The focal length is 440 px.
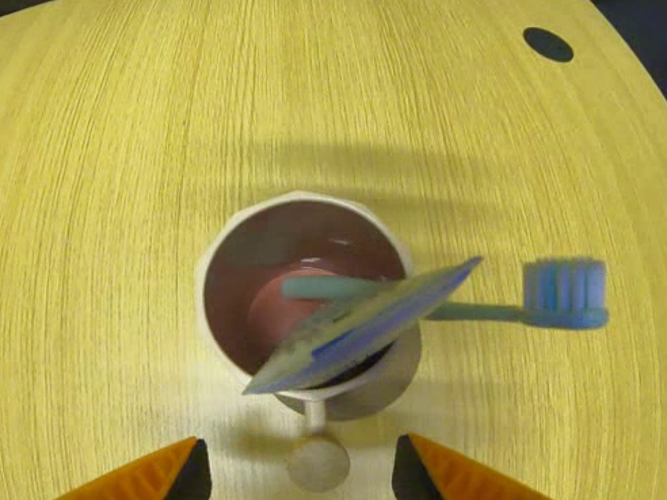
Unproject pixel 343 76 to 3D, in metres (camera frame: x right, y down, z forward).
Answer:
(0.010, -0.167, 0.341)

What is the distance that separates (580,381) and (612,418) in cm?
5.3

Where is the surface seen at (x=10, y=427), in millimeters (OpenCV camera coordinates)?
(-254, 156, 244)

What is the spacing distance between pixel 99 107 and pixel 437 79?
295mm

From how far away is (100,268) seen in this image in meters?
0.286

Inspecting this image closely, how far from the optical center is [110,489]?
0.297ft

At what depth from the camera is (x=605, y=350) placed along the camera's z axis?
0.288 meters

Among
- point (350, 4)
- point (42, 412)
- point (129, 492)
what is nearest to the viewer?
point (129, 492)

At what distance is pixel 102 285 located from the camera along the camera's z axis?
28.3 cm

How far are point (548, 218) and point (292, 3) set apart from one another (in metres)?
0.330

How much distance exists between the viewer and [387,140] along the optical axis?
330mm

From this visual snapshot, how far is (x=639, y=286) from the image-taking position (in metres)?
0.310

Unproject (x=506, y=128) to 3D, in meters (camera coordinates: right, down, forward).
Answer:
(0.150, -0.120, 0.341)

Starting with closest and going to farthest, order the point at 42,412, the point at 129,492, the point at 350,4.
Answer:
the point at 129,492, the point at 42,412, the point at 350,4

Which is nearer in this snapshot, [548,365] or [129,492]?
[129,492]

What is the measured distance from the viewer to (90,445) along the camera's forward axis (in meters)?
0.247

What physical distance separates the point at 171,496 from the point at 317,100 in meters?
0.322

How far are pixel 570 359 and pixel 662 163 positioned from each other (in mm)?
269

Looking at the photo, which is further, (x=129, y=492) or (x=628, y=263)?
(x=628, y=263)

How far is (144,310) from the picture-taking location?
0.919 ft

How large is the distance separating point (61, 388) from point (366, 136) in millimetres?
320

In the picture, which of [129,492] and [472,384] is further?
[472,384]

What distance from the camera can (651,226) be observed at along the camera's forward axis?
0.331 metres
